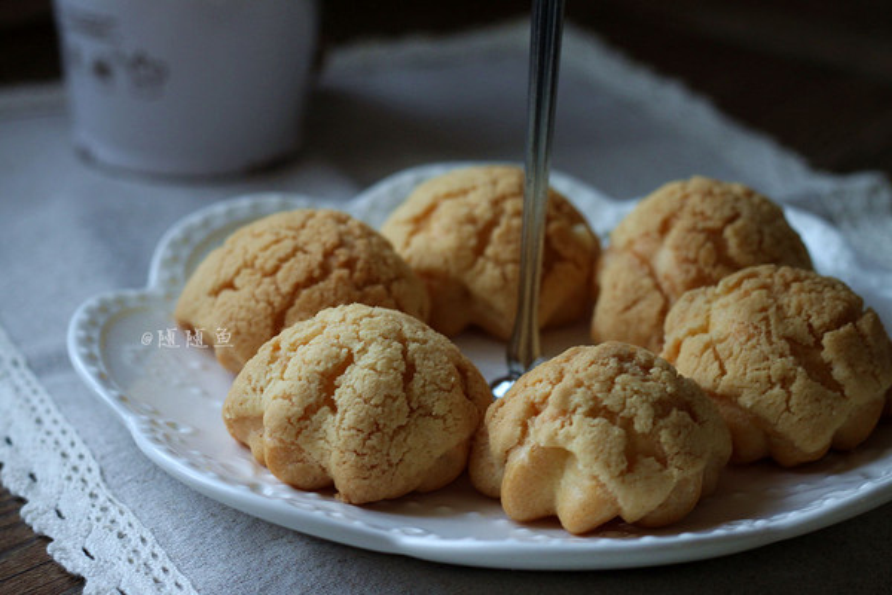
| width of the cracked golden pastry at column 360, row 405 in scene | 63 millimetres. |
